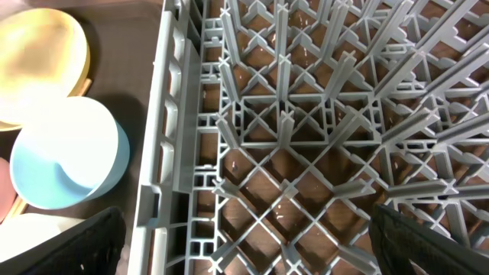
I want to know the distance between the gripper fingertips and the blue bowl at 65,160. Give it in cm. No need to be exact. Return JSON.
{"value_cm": 29}
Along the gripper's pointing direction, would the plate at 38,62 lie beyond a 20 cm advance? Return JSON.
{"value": true}
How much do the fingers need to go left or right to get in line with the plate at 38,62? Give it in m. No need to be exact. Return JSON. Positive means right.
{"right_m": -0.29}
